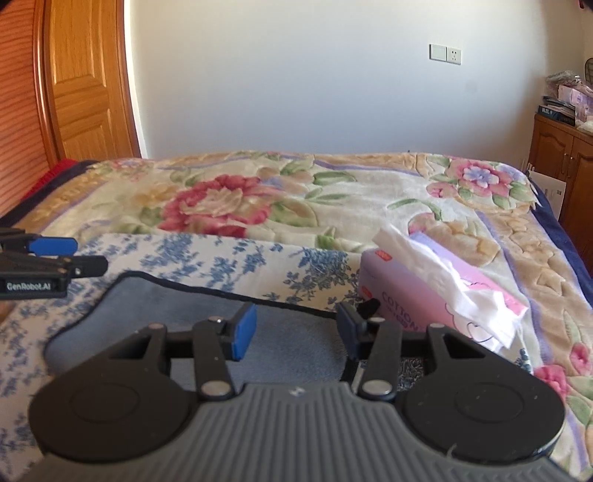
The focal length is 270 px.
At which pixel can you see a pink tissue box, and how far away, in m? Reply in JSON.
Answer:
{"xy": [437, 300], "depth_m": 0.197}

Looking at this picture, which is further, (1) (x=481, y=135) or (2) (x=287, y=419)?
(1) (x=481, y=135)

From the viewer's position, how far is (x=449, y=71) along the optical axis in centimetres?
104.6

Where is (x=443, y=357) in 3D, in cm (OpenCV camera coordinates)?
(4.1, 3.2, 6.4)

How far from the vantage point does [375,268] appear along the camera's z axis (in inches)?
9.98

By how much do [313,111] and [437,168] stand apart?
0.945m

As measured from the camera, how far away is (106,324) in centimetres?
23.9

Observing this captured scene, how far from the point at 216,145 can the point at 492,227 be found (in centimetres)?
158.8

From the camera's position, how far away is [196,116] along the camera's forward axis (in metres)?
1.526

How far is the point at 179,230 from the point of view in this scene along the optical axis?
0.483 m

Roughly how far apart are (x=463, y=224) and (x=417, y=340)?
45.1 cm

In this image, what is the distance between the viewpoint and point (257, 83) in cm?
134.0

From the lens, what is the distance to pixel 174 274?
34.0 centimetres

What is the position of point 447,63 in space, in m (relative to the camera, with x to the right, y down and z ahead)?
(0.761, -0.916, 1.027)

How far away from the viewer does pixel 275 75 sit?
4.258 feet

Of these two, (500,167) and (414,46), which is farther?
(414,46)

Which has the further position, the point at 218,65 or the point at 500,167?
the point at 218,65

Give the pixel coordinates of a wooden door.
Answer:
(85, 85)

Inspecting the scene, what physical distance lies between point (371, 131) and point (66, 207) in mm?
1399
